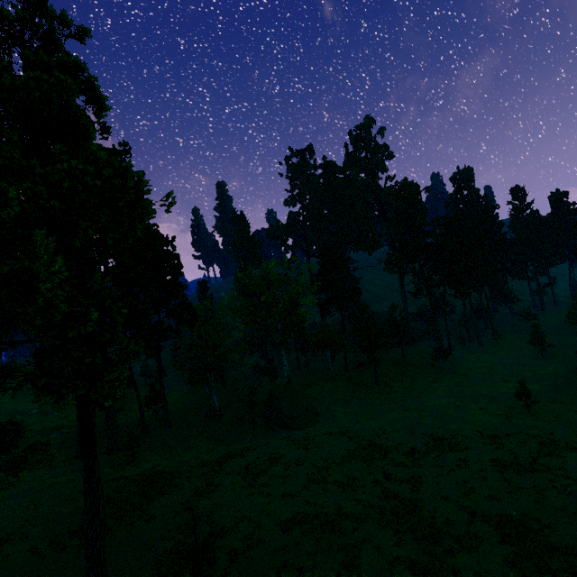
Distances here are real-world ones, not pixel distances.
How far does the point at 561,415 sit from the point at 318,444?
26337 mm

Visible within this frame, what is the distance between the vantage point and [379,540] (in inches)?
721

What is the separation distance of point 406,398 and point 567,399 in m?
18.3

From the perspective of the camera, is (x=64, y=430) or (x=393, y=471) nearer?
(x=393, y=471)

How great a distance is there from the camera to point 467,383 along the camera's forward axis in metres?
45.2

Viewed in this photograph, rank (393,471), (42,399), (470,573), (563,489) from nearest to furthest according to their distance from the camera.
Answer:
1. (42,399)
2. (470,573)
3. (563,489)
4. (393,471)

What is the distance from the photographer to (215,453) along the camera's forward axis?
116 ft

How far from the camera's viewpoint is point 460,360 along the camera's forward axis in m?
55.4

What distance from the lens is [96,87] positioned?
18.4 m

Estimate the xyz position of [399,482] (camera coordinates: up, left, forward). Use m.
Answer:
(-15.93, -9.13, 23.66)

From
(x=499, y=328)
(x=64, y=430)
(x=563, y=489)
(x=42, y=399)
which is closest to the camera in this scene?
(x=42, y=399)

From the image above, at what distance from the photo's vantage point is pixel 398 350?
214 feet

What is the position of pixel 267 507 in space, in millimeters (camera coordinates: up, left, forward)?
(-17347, 1681, 22891)

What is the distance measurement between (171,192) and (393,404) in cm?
4077

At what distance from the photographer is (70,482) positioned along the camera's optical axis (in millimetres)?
28953

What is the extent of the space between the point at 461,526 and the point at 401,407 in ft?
72.7

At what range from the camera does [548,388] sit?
38406 millimetres

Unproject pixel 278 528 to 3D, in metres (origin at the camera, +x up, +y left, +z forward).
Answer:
(-17.01, 0.73, 20.42)

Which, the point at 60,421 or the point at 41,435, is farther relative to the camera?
the point at 60,421

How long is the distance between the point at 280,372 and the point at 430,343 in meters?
35.1

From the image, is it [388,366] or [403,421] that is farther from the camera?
[388,366]

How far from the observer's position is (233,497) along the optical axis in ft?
81.3

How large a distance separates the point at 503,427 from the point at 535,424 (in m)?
3.09
